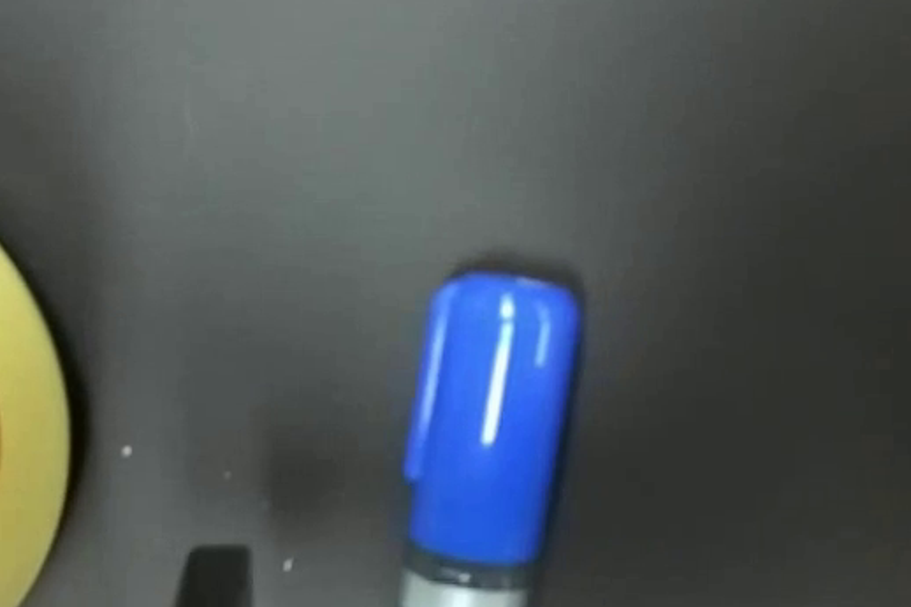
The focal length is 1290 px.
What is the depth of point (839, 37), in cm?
16.4
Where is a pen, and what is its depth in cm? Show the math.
Position in the image: (503, 319)
Edge pixels: (407, 553), (530, 574)
Size in the image = sqrt((530 - 407)^2 + (574 - 553)^2) = 125 px
True size: about 1.7 cm
Depth = focal length * true size / size in the image = 1290 * 1.7 / 125 = 17.5 cm
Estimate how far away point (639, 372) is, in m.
0.177
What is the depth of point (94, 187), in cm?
18.4
